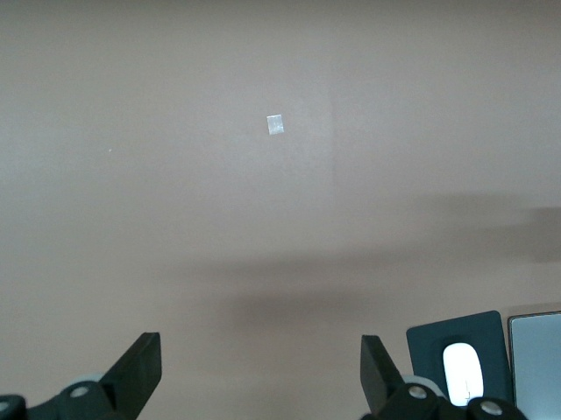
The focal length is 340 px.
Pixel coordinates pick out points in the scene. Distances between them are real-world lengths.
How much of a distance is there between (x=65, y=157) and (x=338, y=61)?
482 mm

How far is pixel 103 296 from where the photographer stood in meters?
0.59

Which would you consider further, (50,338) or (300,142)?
(50,338)

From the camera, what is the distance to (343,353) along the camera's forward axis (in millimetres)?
588

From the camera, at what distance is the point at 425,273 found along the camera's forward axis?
0.57m

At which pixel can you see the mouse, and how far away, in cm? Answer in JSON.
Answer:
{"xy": [461, 372], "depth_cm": 57.0}

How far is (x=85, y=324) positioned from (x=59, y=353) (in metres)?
0.08

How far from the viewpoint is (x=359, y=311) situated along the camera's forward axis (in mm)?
580

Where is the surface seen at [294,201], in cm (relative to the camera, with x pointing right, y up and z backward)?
(1.9, 2.0, -56.7)

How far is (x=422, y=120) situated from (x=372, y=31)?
0.535 feet

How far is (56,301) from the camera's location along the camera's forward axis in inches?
23.33

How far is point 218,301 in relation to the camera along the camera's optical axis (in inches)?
23.04

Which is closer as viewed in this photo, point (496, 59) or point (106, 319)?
point (496, 59)

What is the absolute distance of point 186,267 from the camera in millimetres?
581

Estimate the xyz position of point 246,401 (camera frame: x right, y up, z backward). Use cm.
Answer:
(-6.5, -33.4, -60.1)

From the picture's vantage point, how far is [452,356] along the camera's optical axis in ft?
1.87

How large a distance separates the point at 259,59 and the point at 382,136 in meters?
0.23
